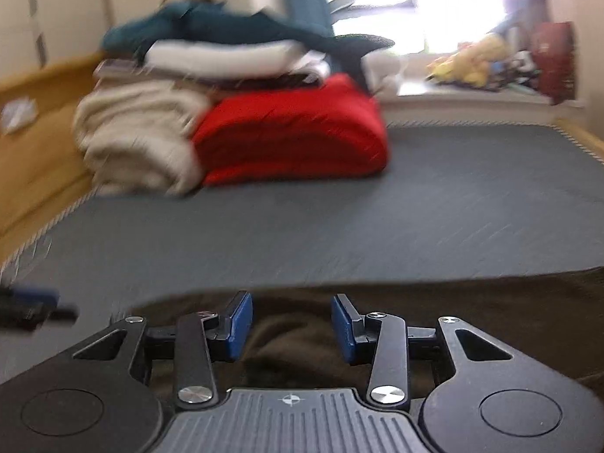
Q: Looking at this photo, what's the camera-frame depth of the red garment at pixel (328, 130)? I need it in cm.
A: 85.4 centimeters
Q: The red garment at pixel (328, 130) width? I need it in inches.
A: 10.7 inches
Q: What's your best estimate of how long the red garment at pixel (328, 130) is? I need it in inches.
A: 22.9 inches
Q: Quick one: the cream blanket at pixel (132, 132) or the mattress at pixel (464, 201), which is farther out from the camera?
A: The cream blanket
